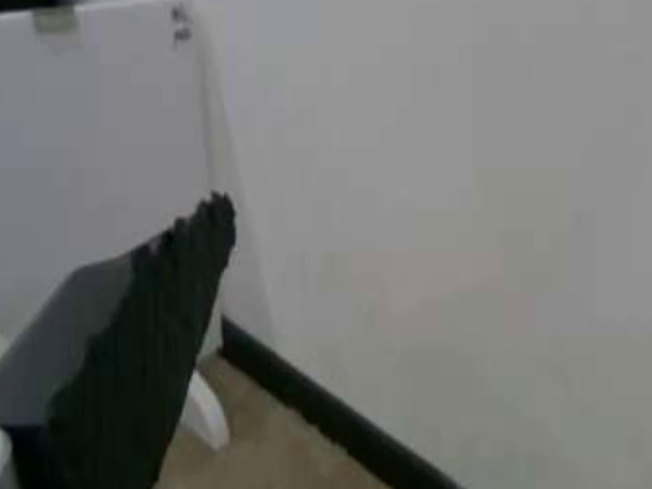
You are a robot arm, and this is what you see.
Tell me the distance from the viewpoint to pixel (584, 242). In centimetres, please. Its depth is about 52.0cm.
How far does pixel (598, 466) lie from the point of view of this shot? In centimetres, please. Approximately 55.9cm.
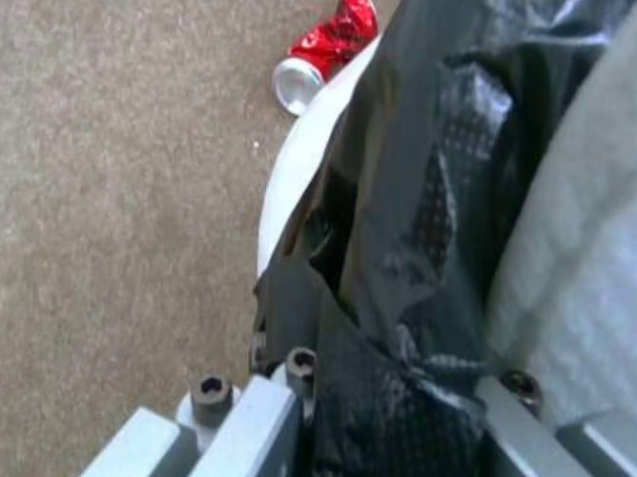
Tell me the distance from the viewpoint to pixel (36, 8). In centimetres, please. Its depth is about 43.8cm.
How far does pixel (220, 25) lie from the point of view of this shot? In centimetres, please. Approximately 48.5cm.
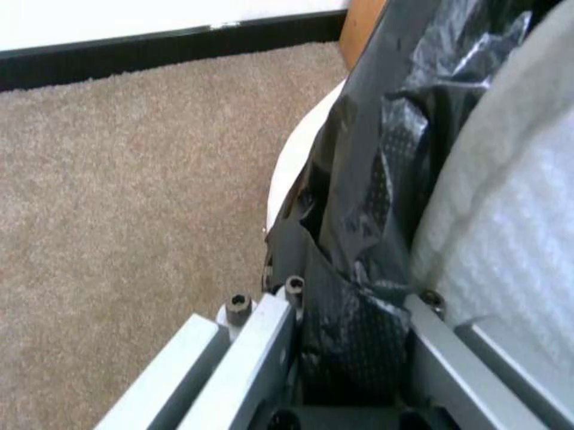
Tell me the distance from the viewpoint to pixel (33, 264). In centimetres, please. Its depth is about 37.6cm.
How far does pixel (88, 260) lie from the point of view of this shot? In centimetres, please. Approximately 39.1cm.
